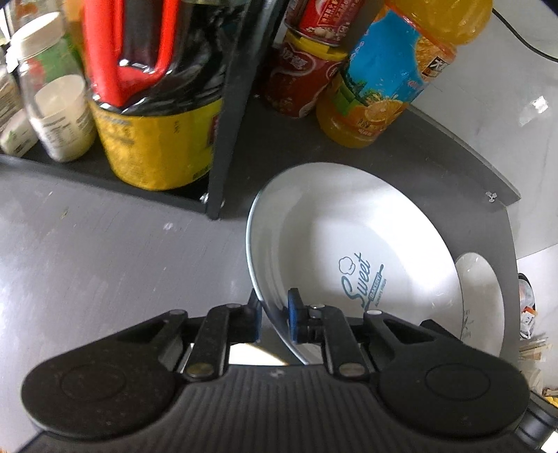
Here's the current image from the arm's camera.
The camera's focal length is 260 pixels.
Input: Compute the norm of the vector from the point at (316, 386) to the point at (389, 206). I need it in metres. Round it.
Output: 0.21
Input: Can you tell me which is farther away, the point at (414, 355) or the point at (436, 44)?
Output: point at (436, 44)
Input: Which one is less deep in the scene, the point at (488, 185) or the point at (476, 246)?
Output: point at (476, 246)
